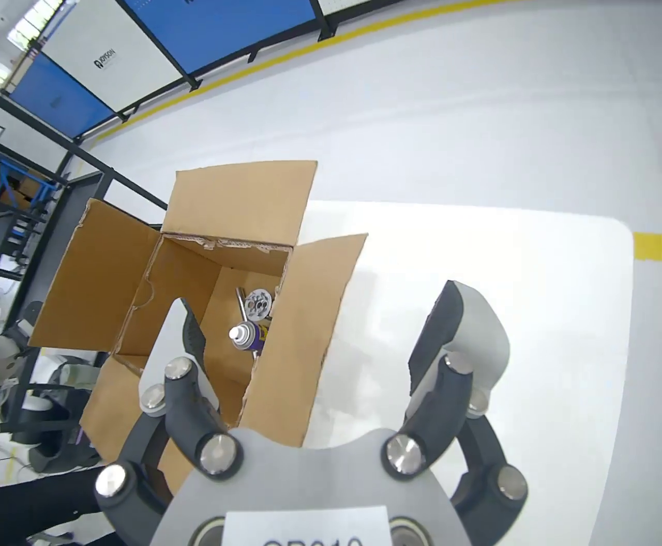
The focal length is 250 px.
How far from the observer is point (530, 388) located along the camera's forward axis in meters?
0.30

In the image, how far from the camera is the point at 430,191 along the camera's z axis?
1.10 metres

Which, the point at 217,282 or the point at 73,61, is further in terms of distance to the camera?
the point at 73,61

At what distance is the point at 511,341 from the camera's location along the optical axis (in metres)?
0.32

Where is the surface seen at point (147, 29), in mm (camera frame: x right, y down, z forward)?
(-1526, -2159, 1962)

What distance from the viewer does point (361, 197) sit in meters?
1.24

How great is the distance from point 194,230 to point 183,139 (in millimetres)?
2333

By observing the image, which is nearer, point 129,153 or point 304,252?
point 304,252

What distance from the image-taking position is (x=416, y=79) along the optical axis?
4.416 ft

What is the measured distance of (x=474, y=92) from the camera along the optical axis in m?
1.17

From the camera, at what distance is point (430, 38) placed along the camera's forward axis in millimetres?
1399

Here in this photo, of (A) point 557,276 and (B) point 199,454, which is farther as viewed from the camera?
(A) point 557,276

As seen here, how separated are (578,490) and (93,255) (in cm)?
72.5

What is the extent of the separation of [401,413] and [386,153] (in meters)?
1.25

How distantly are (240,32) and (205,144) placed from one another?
1021 millimetres

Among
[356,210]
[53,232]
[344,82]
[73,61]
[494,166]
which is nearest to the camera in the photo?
[356,210]

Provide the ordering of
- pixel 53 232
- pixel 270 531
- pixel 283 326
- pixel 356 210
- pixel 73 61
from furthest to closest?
pixel 73 61
pixel 53 232
pixel 356 210
pixel 283 326
pixel 270 531

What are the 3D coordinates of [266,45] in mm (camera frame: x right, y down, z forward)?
(-481, -1977, 2028)

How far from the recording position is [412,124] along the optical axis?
1259 millimetres

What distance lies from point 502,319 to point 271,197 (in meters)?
0.36

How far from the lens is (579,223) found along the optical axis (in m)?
0.33

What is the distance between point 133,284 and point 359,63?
6.312 ft

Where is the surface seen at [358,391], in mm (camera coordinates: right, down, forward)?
(54, 180, 381)
